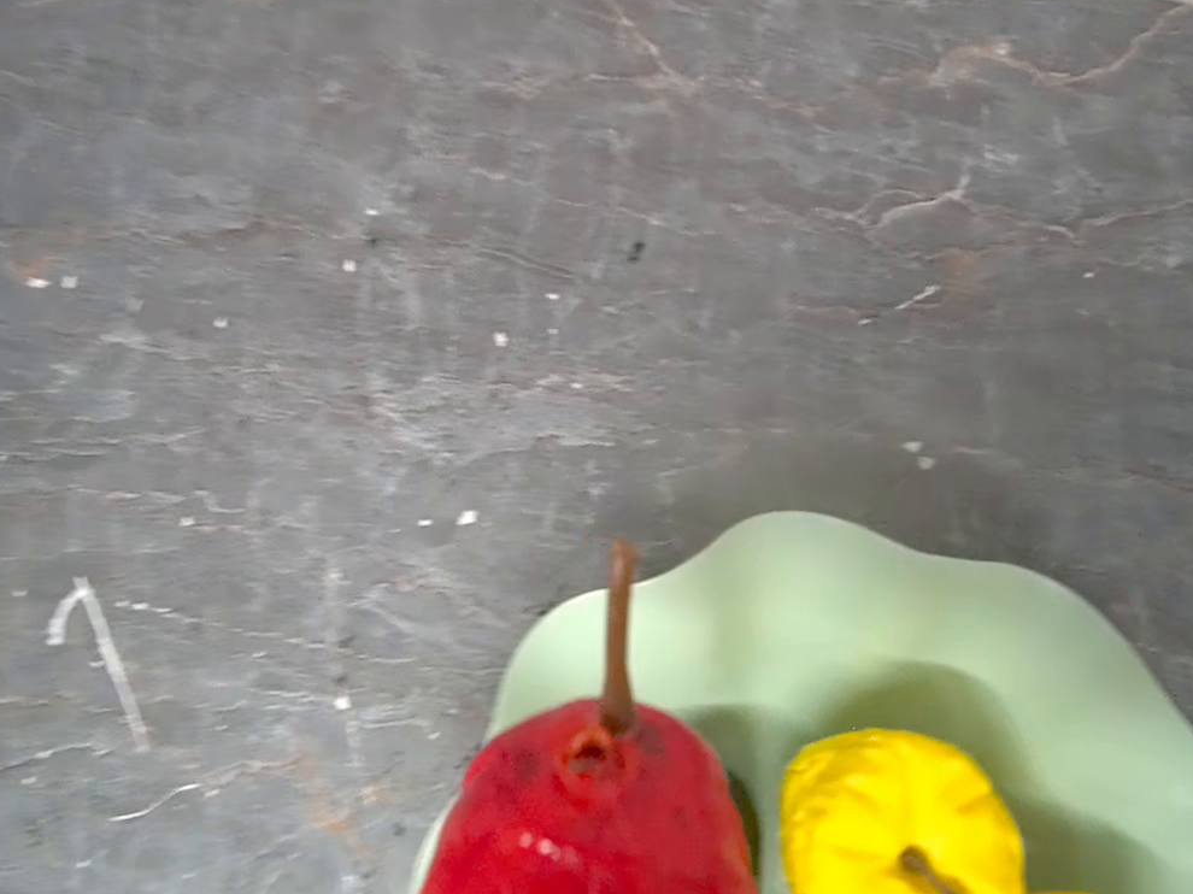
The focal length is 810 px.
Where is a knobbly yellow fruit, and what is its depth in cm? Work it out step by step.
Location: (895, 823)
Edge pixels: (783, 859), (1023, 859)
Span in the image = 1023 − 783 = 240 px
Physical span ≈ 6.3 cm
Distance from the camera = focal length × physical span ÷ span in the image = 810 × 6.3 ÷ 240 = 21.3 cm
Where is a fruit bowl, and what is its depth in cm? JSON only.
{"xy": [807, 633], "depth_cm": 25.4}
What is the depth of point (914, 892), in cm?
21.4
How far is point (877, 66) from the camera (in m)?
0.337
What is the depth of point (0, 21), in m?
0.373
